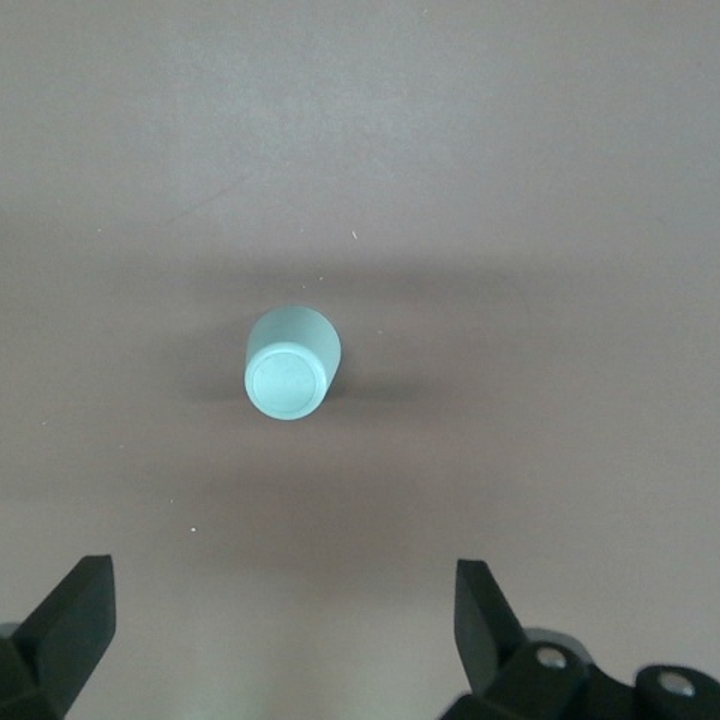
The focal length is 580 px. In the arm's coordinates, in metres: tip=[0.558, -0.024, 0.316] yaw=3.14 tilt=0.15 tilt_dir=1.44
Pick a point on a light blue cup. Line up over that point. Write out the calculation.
Light blue cup: at (293, 353)
Spot straight below the gripper: (316, 357)
Error right in the image ≈ -0.015 m
Error up in the image ≈ 0.004 m
Image right, in the arm's axes = (cos(yaw), sin(yaw)) = (cos(3.14), sin(3.14)) = (-1.000, 0.002)
Image up, in the arm's axes = (-sin(yaw), cos(yaw)) = (-0.002, -1.000)
Move = error right × image right + error up × image up = -0.015 × (-1.000, 0.002) + 0.004 × (-0.002, -1.000) = (0.015, -0.004) m
Target = tip + move = (0.558, -0.024) + (0.015, -0.004) = (0.573, -0.028) m
Distance to move = √(0.015² + (-0.004)²) = 0.016 m
Lined up to begin with (within 0.02 m)? 0.016 < 0.02, so yes
